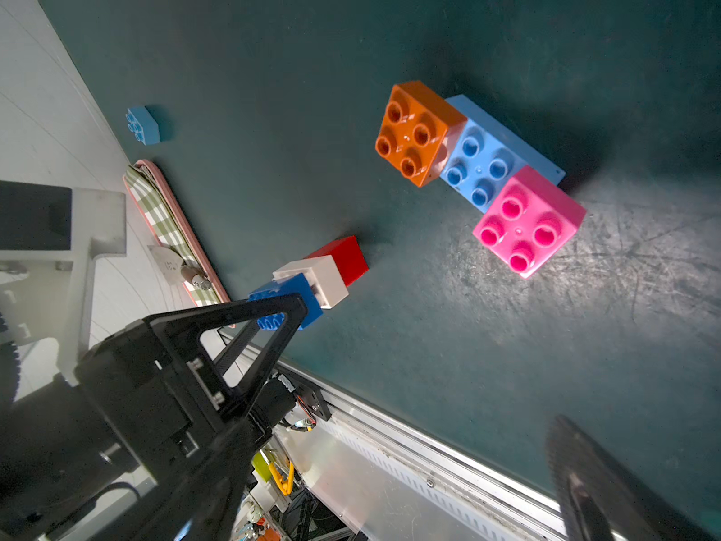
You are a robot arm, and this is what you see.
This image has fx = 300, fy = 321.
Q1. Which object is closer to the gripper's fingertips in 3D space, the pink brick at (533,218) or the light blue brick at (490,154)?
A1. pink brick

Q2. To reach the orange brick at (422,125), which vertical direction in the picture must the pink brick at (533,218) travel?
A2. up

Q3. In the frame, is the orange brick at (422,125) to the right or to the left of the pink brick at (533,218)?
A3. left

